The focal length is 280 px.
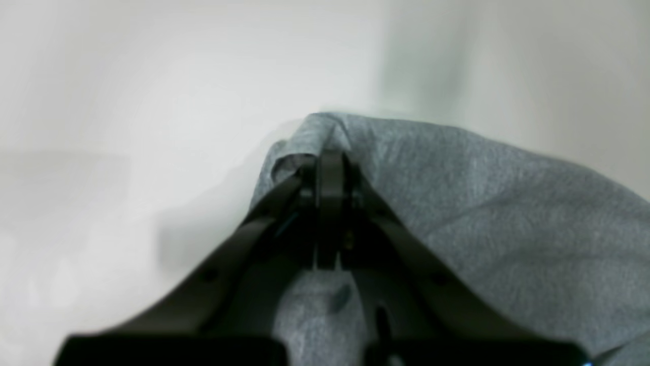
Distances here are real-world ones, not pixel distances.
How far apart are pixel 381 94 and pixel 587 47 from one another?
135 millimetres

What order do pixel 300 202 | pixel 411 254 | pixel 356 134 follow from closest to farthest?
1. pixel 411 254
2. pixel 300 202
3. pixel 356 134

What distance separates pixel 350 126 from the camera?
132mm

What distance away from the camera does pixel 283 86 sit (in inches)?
4.97

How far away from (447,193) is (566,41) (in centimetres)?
11.7

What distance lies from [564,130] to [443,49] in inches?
3.54

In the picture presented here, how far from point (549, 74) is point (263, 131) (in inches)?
6.40

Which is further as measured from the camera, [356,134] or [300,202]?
[356,134]

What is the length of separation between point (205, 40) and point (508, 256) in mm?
189

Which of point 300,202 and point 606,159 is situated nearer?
point 300,202

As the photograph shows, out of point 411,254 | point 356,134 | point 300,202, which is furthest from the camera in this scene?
point 356,134

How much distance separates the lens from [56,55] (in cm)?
10.7

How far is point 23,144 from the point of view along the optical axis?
0.107m

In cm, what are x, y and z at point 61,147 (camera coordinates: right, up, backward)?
(-10.8, 1.6, -10.9)

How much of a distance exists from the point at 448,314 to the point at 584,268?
18.1 centimetres

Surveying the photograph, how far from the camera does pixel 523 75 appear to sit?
0.152m

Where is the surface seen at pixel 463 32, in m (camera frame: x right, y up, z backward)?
(0.070, 0.080, -0.144)

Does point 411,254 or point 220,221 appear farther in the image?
point 220,221

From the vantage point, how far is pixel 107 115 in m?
0.112

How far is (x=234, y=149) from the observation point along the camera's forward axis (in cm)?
12.3

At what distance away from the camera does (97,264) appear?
0.375 feet

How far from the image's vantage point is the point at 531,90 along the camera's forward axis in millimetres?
154

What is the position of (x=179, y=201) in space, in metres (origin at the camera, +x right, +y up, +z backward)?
(-0.066, -0.007, -0.120)
